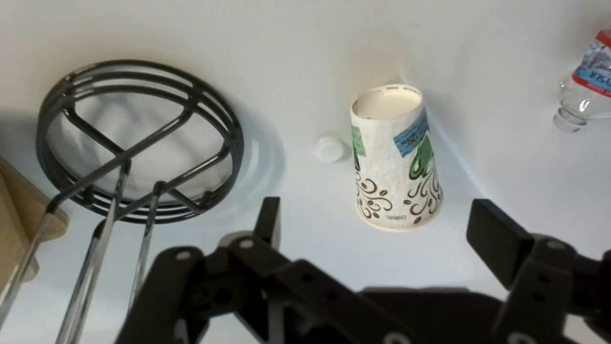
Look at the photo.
<question>Would you say the bottle at (592, 71) is behind the surface at (206, 258), depth-wise, from the camera's view?
Options: No | Yes</question>
<answer>Yes</answer>
<question>Would you say the surface at (167, 33) is behind the surface at (404, 177), depth-wise, from the camera's view?
Options: Yes | No</question>
<answer>No</answer>
<question>Would you say the surface at (251, 161) is behind the surface at (90, 27), depth-wise, from the camera's view?
Options: Yes | No</question>
<answer>Yes</answer>
<question>Would you say the surface at (337, 155) is behind the surface at (230, 81), depth-wise, from the camera's view?
Options: No | Yes</question>
<answer>Yes</answer>
<question>The surface at (251, 161) and the bottle at (592, 71): distance?
Options: 144 mm | 652 mm | 1391 mm | 306 mm</question>
<answer>306 mm</answer>
